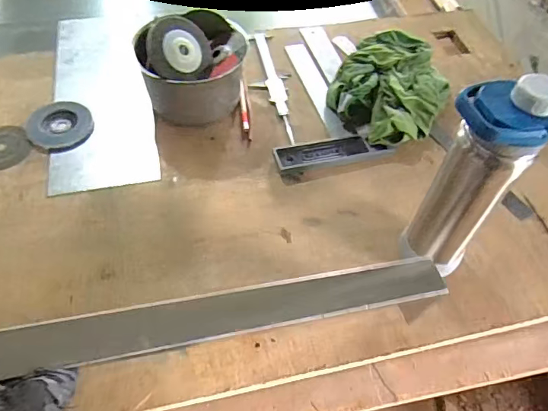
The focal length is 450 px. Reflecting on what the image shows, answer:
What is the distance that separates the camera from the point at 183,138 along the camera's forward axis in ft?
2.271

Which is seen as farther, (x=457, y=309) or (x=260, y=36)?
(x=260, y=36)

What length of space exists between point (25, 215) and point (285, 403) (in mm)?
418

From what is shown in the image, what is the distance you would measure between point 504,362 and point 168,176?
1.689ft

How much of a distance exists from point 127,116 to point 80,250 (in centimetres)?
25.7

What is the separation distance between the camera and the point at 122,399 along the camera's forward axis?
1.532 ft

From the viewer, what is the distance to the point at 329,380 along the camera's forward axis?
547mm

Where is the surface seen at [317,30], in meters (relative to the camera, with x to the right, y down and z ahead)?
(0.085, -0.340, 0.873)

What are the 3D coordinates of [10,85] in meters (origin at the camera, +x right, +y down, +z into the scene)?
(-0.439, -0.200, 0.746)

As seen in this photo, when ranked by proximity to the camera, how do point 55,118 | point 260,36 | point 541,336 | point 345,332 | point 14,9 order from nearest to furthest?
point 345,332 → point 541,336 → point 55,118 → point 260,36 → point 14,9

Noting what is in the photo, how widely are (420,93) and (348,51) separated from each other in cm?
19.3

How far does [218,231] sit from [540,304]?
0.412 m

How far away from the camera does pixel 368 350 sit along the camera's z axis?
1.679ft

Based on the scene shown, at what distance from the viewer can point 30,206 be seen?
2.003 ft

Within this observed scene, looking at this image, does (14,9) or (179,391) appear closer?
(179,391)

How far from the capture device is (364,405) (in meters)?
0.533

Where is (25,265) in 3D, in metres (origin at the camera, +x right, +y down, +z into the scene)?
(-0.310, 0.075, 0.559)

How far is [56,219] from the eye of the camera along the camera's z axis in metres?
0.600

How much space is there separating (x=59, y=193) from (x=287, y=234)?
0.318 m

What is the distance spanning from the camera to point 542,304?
0.548 metres

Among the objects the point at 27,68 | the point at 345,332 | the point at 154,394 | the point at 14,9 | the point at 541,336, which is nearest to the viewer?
the point at 154,394

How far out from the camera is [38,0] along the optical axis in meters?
1.921

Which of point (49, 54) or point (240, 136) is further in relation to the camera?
point (49, 54)
